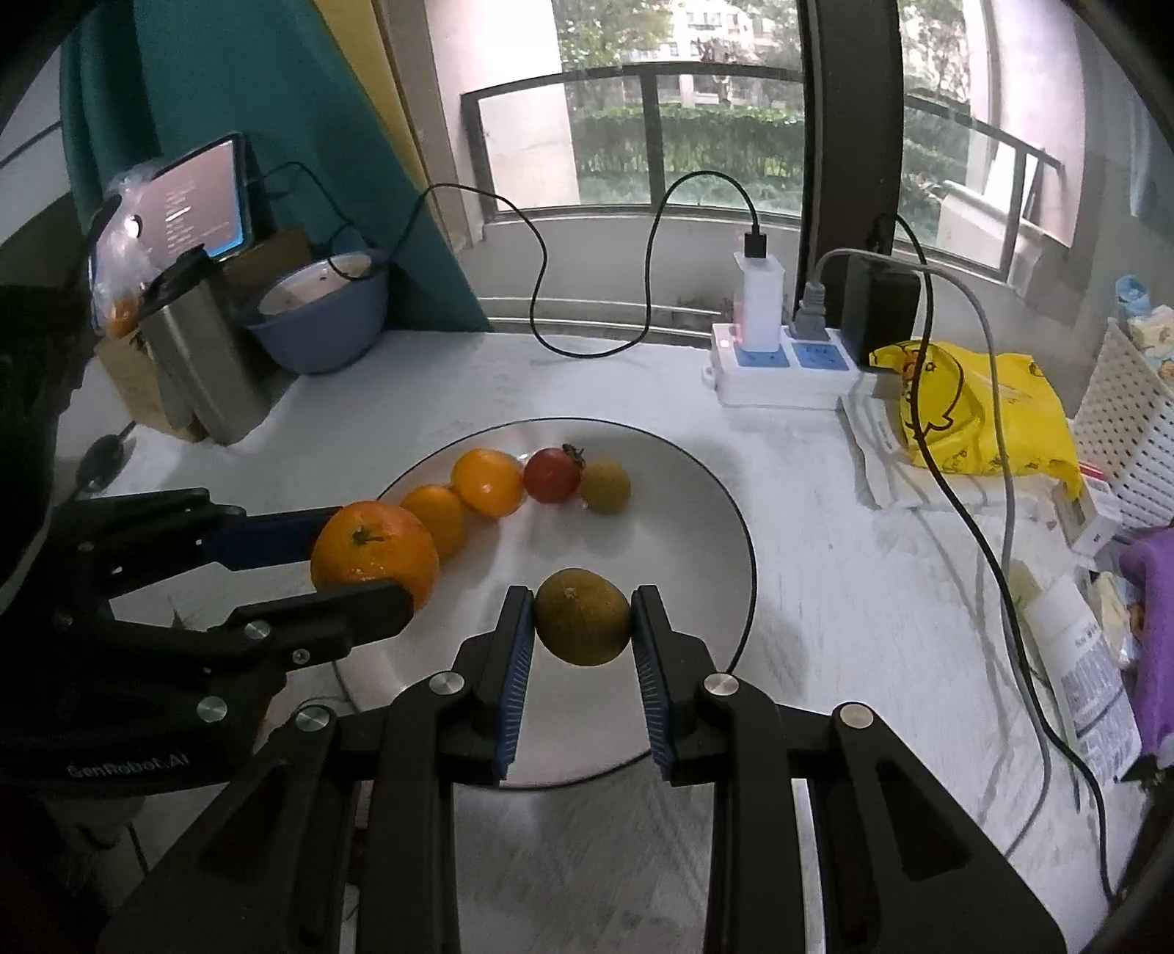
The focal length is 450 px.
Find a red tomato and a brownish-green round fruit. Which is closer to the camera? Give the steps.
Red tomato: pixel (552, 472), depth ≈ 21.0 cm
Brownish-green round fruit: pixel (580, 614), depth ≈ 11.0 cm
Compare the depths: 11.0 < 21.0
Answer: brownish-green round fruit
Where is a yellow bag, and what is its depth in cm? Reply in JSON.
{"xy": [955, 409], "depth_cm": 16.4}
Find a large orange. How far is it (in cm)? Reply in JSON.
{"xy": [373, 538], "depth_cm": 12.7}
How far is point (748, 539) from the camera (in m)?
0.165
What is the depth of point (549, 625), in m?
0.112
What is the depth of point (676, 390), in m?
0.293
